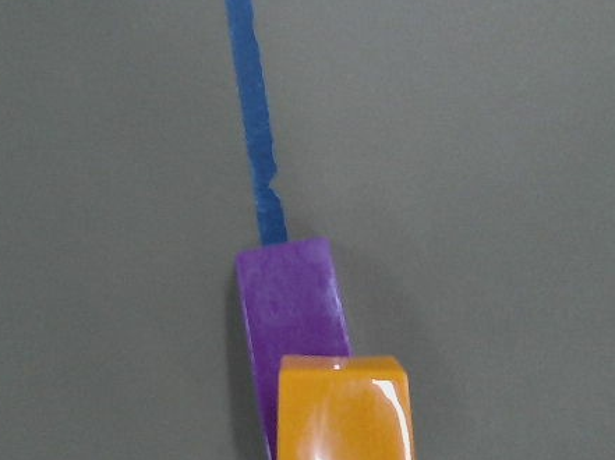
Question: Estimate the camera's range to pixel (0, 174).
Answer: Around 0.227 metres

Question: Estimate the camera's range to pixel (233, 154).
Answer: Around 0.230 metres

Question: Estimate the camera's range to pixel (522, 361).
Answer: Around 0.234 metres

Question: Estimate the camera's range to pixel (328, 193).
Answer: Around 0.232 metres

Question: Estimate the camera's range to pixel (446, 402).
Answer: Around 0.233 metres

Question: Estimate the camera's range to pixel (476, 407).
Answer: Around 0.233 metres

